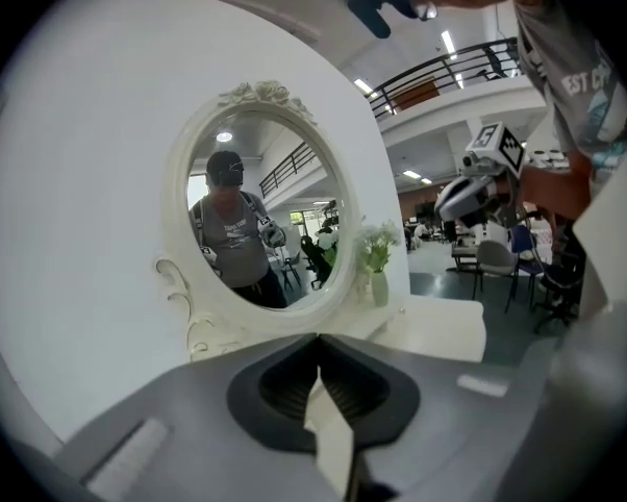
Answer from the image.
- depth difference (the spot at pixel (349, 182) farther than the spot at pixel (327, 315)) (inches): 3.6
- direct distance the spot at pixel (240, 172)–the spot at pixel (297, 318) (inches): 16.6
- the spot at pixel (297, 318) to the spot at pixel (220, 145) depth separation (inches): 5.5
